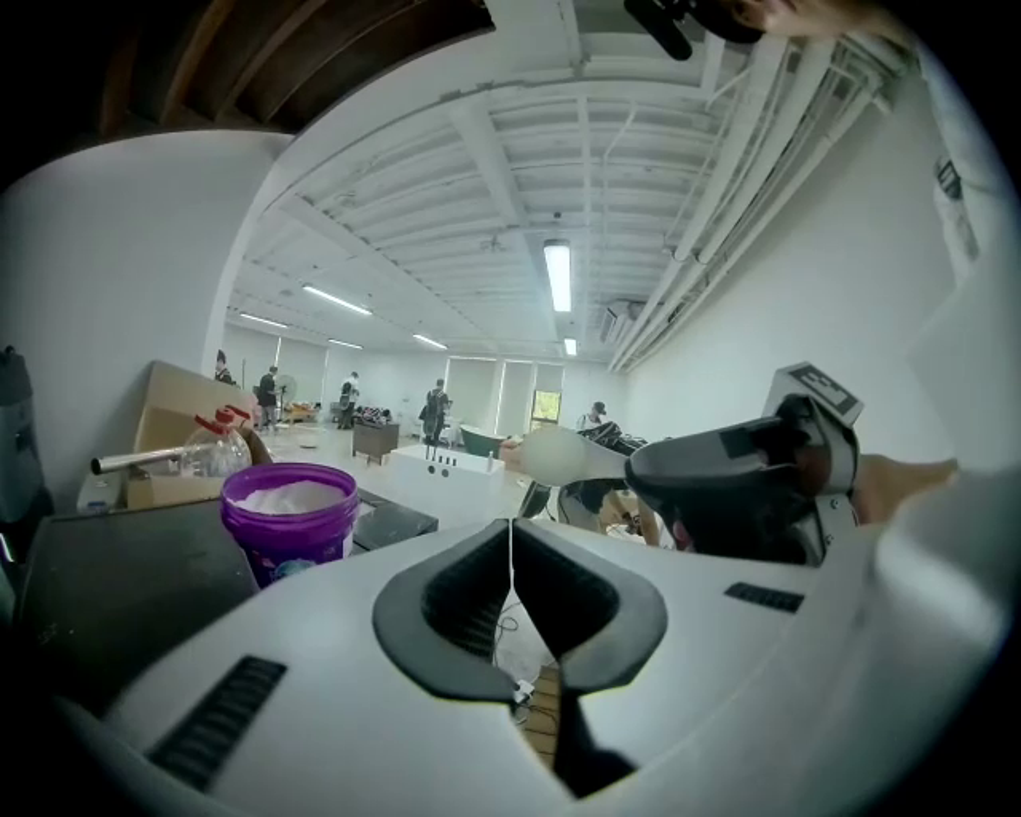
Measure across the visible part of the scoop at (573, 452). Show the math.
Actual span ≈ 3.2 cm
Opposite edges: (573, 433), (573, 481)
Apparent span = 481 − 433 = 48 px
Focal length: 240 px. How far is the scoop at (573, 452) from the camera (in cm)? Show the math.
Depth = focal length × actual span ÷ apparent span = 240 × 3.2 ÷ 48 = 16.0 cm
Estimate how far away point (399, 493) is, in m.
2.983
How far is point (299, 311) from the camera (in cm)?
349.8
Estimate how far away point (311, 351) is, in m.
4.149
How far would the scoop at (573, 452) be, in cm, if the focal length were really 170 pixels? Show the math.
Depth = focal length × actual span ÷ apparent span = 170 × 3.2 ÷ 48 = 11.3 cm
